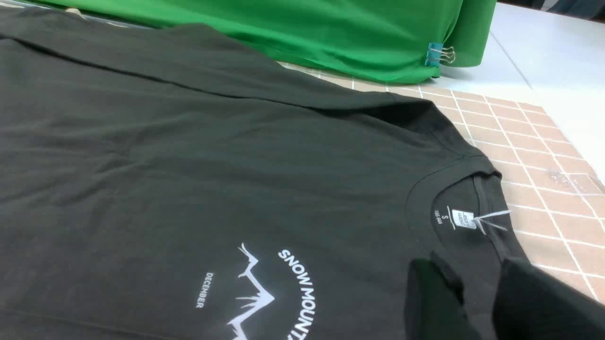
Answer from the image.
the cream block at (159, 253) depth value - not found
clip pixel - (437, 53)
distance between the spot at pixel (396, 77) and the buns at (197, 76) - not visible
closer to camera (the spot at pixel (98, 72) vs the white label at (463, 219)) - the white label at (463, 219)
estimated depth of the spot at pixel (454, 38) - 59.5 centimeters
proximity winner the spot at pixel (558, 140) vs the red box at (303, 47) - red box not found
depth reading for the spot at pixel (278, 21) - 59.1 centimeters
